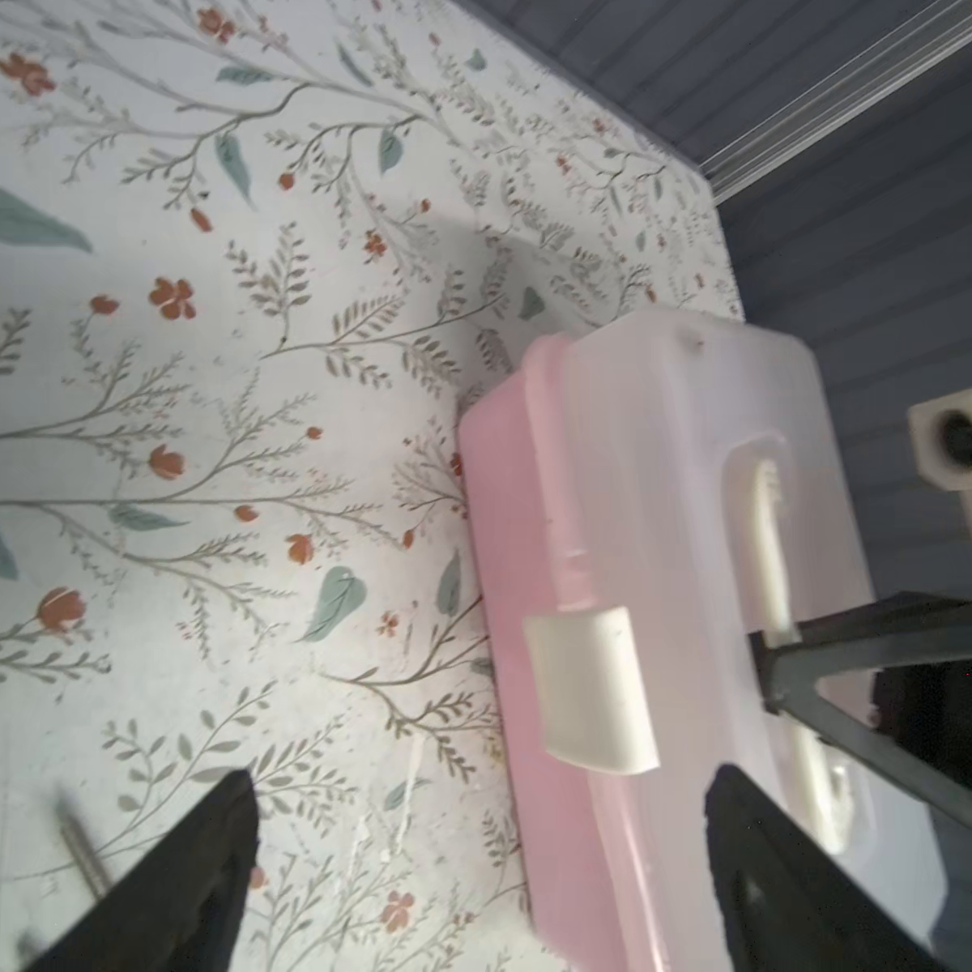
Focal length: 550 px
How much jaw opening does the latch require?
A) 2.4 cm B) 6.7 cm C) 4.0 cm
C
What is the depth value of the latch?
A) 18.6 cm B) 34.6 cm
A
